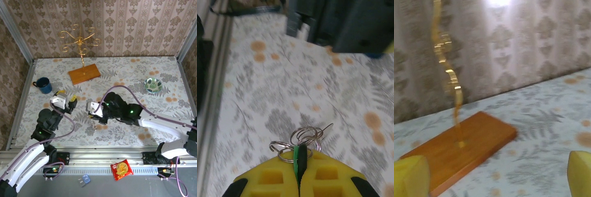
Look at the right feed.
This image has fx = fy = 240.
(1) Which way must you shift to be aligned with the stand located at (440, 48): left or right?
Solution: Left, judging by the image.
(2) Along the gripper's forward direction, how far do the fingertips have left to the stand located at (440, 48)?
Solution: The stand located at (440, 48) is 12.3 inches ahead.
